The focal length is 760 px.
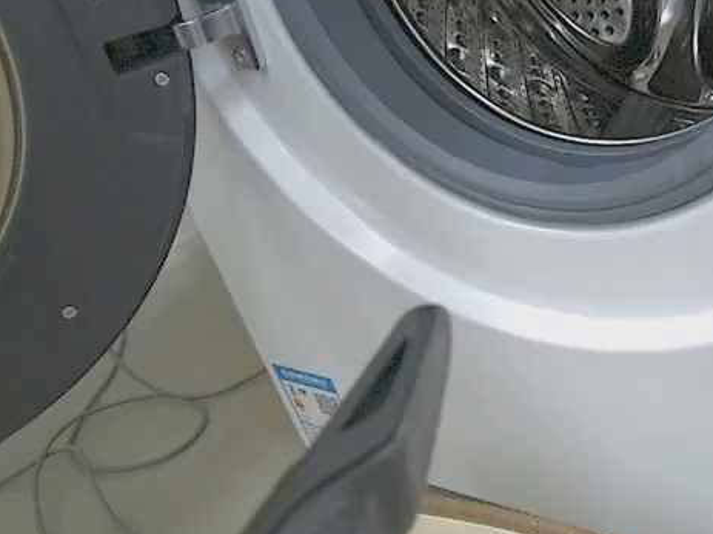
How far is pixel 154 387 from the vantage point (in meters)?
1.001

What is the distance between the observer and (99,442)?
93.8 cm

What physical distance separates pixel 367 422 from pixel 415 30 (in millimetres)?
483

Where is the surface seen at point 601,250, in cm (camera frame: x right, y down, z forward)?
(14.0, -1.1, 42.7)

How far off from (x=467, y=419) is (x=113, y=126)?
30.1 cm

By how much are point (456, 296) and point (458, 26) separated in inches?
12.76

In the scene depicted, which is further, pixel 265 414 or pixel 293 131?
pixel 265 414

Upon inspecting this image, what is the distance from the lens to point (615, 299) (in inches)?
17.25

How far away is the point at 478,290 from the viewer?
50.4 centimetres

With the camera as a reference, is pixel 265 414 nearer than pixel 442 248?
No

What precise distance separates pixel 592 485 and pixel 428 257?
0.205 meters

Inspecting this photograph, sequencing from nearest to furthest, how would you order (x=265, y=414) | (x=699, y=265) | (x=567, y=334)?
(x=699, y=265) → (x=567, y=334) → (x=265, y=414)

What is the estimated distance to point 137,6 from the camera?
0.475 m

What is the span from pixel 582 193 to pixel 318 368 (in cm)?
31.3

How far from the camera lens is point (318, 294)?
23.37 inches

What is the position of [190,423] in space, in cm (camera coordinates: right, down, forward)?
(-17.6, 17.4, 92.0)

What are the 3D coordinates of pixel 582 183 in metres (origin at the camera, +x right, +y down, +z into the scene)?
(0.126, -0.049, 0.420)

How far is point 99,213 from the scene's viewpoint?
0.501 m

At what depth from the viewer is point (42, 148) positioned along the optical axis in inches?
18.56

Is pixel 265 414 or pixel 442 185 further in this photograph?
pixel 265 414

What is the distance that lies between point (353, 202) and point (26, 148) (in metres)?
0.183

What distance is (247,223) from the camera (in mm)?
596

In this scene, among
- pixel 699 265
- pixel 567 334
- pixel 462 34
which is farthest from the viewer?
pixel 462 34
